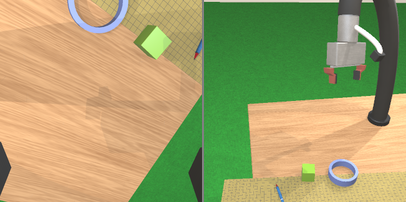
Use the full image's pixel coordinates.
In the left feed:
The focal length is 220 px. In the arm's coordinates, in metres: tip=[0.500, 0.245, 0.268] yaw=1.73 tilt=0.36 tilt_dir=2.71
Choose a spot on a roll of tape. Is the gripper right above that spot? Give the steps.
Roll of tape: at (105, 27)
Where the gripper would land: (68, 57)
Offset right in the image ≈ 0.058 m
Offset up in the image ≈ 0.051 m
Image right, in the arm's axes = (cos(yaw), sin(yaw)) = (cos(1.73), sin(1.73)) = (-0.159, 0.987)
Image up, in the arm's axes = (-sin(yaw), cos(yaw)) = (-0.987, -0.159)
Move = offset right · image right + offset up · image up = 0.058 · (-0.159, 0.987) + 0.051 · (-0.987, -0.159) = (-0.060, 0.049) m
Goal = tip + move = (0.500, 0.245) + (-0.060, 0.049) = (0.440, 0.294) m
Length of the move = √((-0.060)² + 0.049²) = 0.077 m
Lined up (within 0.02 m)? 0.077 ≥ 0.02, so no
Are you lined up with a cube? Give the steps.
Cube: at (152, 41)
Where the gripper would land: (68, 57)
Offset right in the image ≈ 0.136 m
Offset up in the image ≈ 0.031 m
Image right, in the arm's axes = (cos(yaw), sin(yaw)) = (cos(1.73), sin(1.73)) = (-0.159, 0.987)
Image up, in the arm's axes = (-sin(yaw), cos(yaw)) = (-0.987, -0.159)
Move = offset right · image right + offset up · image up = 0.136 · (-0.159, 0.987) + 0.031 · (-0.987, -0.159) = (-0.052, 0.129) m
Goal = tip + move = (0.500, 0.245) + (-0.052, 0.129) = (0.448, 0.374) m
Length of the move = √((-0.052)² + 0.129²) = 0.139 m
Lined up (within 0.02 m)? 0.139 ≥ 0.02, so no
